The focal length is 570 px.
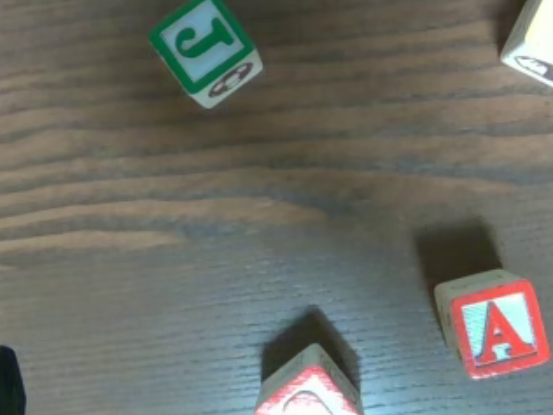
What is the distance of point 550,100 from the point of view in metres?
0.225

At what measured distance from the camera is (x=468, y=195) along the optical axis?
0.228 m

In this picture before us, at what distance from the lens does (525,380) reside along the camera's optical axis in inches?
8.98

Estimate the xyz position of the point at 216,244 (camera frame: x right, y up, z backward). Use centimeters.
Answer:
(-2.5, -1.5, -23.6)

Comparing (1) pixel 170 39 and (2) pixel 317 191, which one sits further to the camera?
(2) pixel 317 191

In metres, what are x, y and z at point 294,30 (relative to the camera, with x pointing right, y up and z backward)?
(0.008, 0.073, -0.232)

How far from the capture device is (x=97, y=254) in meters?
0.240

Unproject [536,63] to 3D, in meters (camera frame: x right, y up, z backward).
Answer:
(0.098, 0.054, -0.208)

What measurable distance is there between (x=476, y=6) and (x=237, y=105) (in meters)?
0.107

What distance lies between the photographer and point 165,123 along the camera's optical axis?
23.7cm

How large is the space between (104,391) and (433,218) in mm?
153

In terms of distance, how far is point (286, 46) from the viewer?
23.2cm

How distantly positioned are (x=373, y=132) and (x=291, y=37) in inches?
2.04

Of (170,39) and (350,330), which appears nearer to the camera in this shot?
(170,39)

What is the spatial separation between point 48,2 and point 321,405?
7.74 inches

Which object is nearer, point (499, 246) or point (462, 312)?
point (462, 312)

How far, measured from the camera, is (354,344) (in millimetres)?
233

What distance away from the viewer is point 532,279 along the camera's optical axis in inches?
8.95

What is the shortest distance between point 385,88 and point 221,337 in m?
0.122

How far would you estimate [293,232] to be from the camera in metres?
0.234

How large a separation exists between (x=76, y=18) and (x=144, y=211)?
0.285ft
